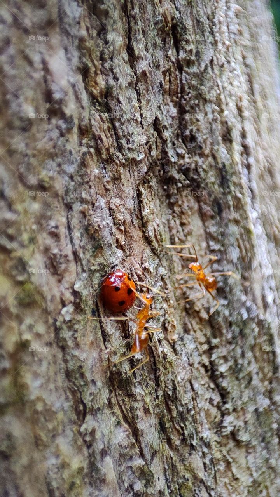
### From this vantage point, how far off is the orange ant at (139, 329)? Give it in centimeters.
5.5

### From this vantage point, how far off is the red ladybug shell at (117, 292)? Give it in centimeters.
5.0

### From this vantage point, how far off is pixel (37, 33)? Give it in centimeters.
4.4

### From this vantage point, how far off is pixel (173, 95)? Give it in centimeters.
6.2

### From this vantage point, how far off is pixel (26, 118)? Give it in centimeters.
4.4

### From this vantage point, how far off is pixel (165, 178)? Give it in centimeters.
6.3

